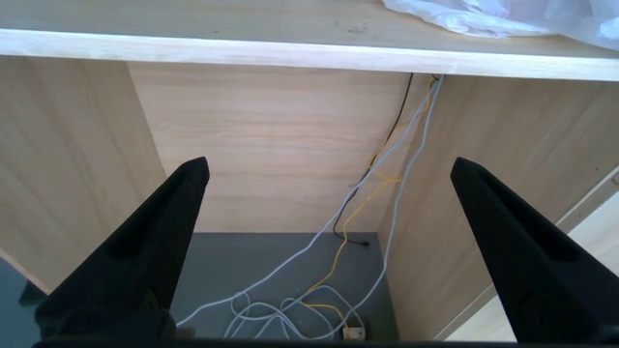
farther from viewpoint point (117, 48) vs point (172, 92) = point (172, 92)
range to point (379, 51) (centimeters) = 24
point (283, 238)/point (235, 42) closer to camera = point (235, 42)
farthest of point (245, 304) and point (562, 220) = point (245, 304)
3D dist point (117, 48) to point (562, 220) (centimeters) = 57
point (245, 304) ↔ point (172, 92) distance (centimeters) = 73
